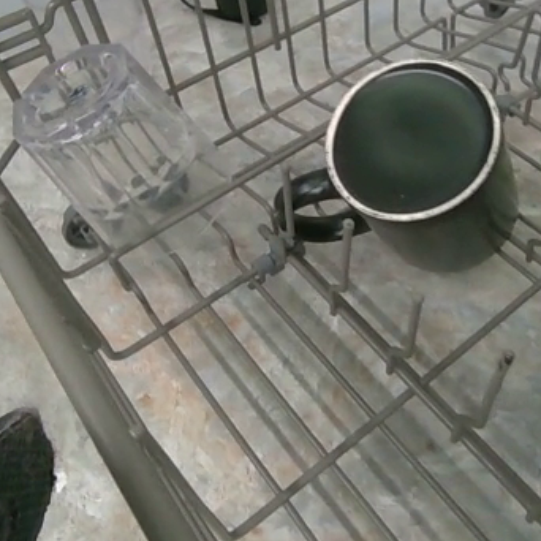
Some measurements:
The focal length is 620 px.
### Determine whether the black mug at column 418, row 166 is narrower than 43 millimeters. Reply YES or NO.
NO

